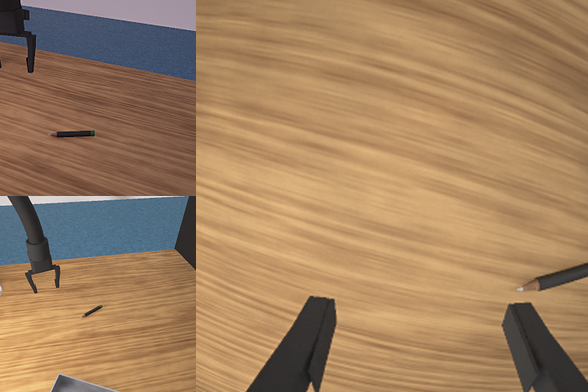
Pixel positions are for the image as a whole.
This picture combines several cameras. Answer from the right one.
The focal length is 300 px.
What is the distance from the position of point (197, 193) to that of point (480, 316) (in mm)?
287

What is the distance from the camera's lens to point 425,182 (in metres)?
0.224

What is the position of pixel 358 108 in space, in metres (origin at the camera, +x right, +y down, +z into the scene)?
(-0.025, -0.062, 0.209)

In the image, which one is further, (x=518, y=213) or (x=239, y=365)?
(x=239, y=365)

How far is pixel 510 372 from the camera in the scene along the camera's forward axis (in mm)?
294

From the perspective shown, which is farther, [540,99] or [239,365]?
[239,365]

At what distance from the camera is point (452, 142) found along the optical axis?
21.3 centimetres

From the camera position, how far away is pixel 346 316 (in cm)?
27.0

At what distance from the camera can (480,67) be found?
0.194 m

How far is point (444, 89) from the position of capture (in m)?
0.201

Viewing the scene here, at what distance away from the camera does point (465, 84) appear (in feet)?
0.653

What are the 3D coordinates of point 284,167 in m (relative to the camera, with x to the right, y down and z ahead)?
(-0.084, -0.022, 0.226)

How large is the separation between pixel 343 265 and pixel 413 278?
60 millimetres

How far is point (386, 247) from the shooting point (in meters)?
0.243

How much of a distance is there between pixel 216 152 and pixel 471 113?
207mm

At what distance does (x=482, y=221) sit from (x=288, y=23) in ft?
0.703
